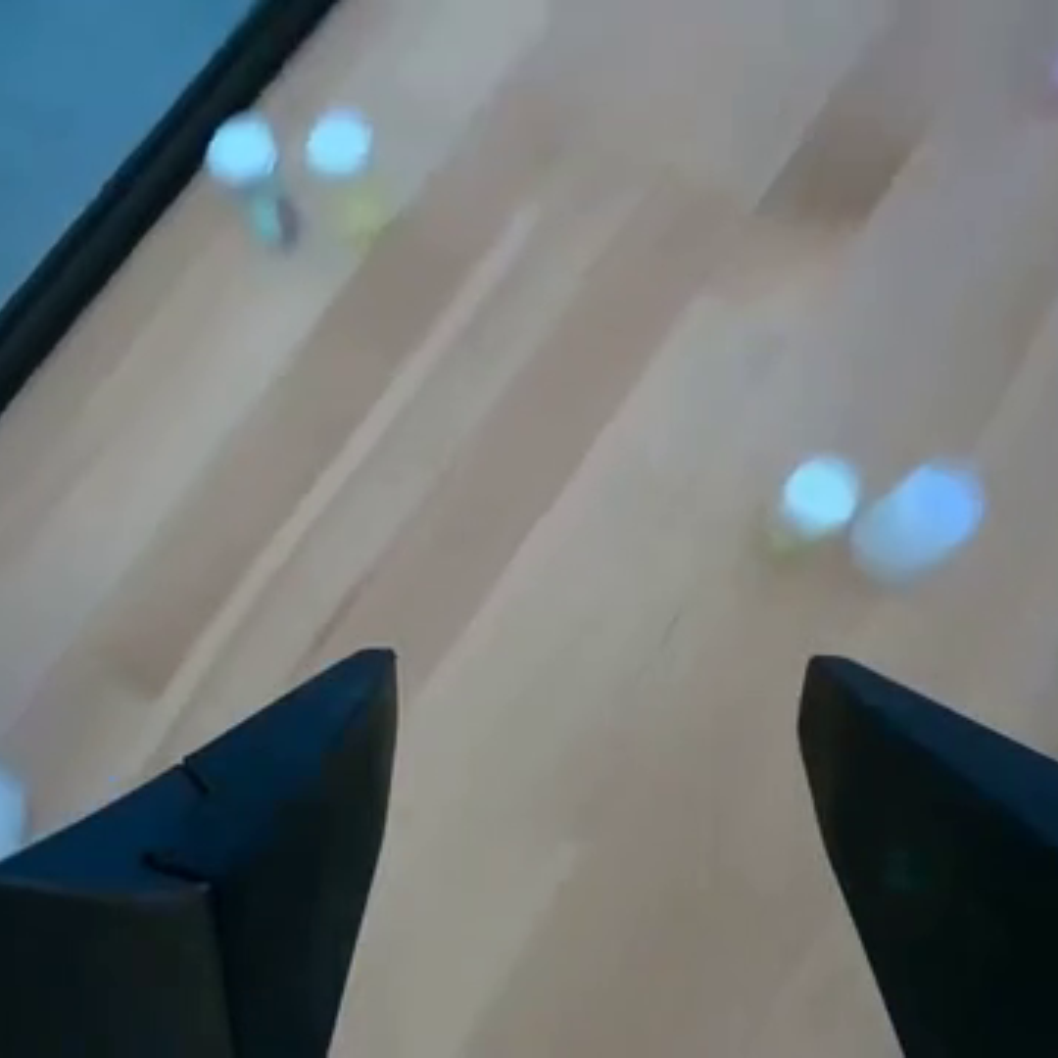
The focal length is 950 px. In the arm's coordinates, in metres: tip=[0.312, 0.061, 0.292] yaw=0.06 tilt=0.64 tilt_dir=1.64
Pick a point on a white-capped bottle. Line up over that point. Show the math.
White-capped bottle: at (915, 527)
Spot straight below the gripper: (553, 791)
Error right in the picture ~ 0.137 m
Error up in the picture ~ 0.093 m
Picture right, in the arm's axes = (cos(yaw), sin(yaw)) = (cos(0.06), sin(0.06)) = (0.998, 0.060)
Picture up, in the arm's axes = (-sin(yaw), cos(yaw)) = (-0.060, 0.998)
Move = error right * picture right + error up * picture up = 0.137 * (0.998, 0.060) + 0.093 * (-0.060, 0.998) = (0.131, 0.101) m
New position = tip + move = (0.312, 0.061) + (0.131, 0.101) = (0.443, 0.162) m
Distance to move = sqrt(0.131**2 + 0.101**2) = 0.165 m
Lined up before the move (within 0.02 m)? 0.165 >= 0.02, so no
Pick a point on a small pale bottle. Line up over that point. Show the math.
Small pale bottle: at (245, 148)
Spot straight below the gripper: (553, 791)
Error right in the picture ~ -0.129 m
Error up in the picture ~ 0.264 m
Picture right, in the arm's axes = (cos(yaw), sin(yaw)) = (cos(0.06), sin(0.06)) = (0.998, 0.060)
Picture up, in the arm's axes = (-sin(yaw), cos(yaw)) = (-0.060, 0.998)
Move = error right * picture right + error up * picture up = -0.129 * (0.998, 0.060) + 0.264 * (-0.060, 0.998) = (-0.145, 0.256) m
New position = tip + move = (0.312, 0.061) + (-0.145, 0.256) = (0.167, 0.317) m
Distance to move = sqrt((-0.145)**2 + 0.256**2) = 0.294 m
Lined up before the move (within 0.02 m)? 0.294 >= 0.02, so no
